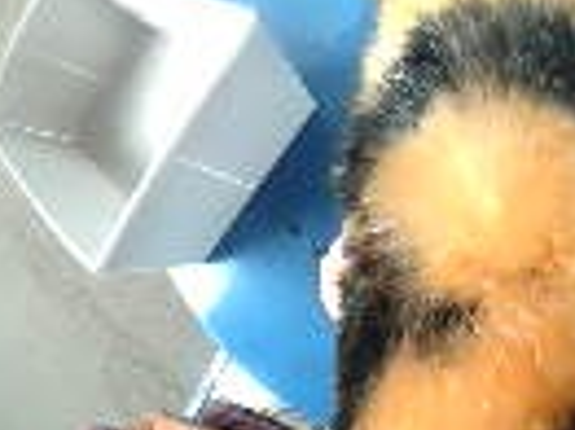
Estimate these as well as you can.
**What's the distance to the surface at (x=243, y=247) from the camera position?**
~51.6 cm

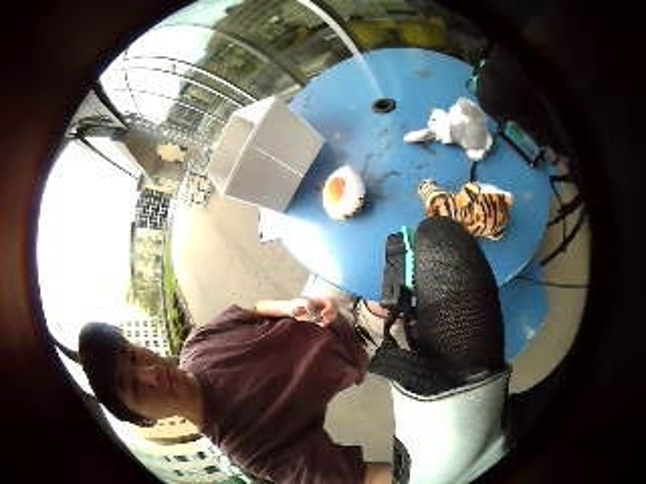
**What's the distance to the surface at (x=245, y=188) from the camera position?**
~42.1 cm

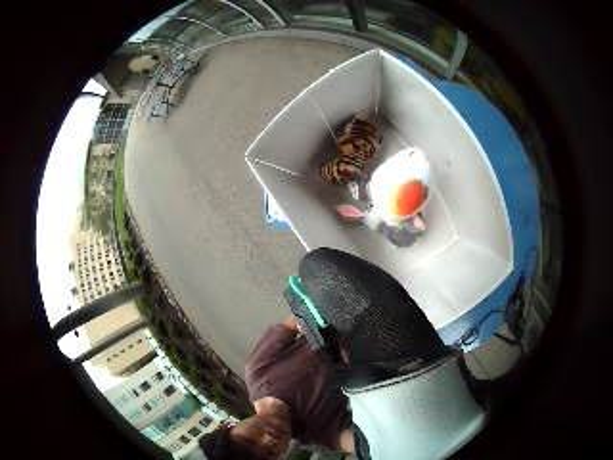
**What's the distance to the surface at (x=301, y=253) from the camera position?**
~117.1 cm

